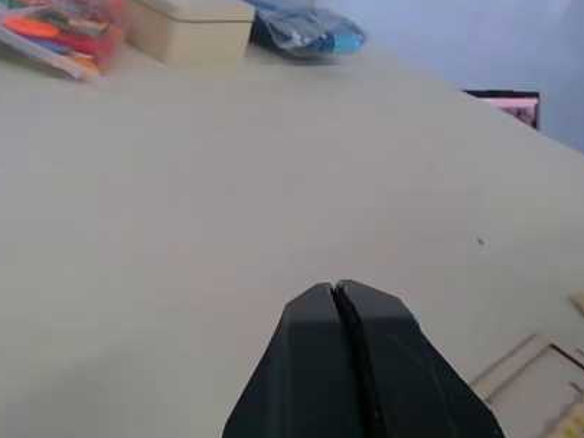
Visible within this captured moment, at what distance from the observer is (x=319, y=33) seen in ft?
1.986

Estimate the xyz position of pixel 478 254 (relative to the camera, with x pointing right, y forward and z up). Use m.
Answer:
(0.123, 0.378, -0.024)

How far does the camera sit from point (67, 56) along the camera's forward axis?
43.5 centimetres

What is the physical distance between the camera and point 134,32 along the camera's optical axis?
536mm

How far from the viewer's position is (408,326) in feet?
0.259

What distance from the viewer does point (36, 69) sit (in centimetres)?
42.9

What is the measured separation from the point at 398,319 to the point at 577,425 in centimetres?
22.6

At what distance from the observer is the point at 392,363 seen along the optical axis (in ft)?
0.231

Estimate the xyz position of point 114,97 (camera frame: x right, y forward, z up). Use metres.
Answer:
(-0.132, 0.426, 0.091)

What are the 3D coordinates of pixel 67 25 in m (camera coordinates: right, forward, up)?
(-0.184, 0.465, 0.158)

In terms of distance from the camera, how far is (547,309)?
1.124 feet

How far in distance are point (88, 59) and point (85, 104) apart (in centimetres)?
6.5

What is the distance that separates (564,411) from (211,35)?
0.427 m

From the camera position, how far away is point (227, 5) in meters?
0.554

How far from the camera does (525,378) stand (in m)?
0.277

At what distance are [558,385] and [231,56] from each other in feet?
1.390

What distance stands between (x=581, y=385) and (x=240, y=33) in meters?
0.432
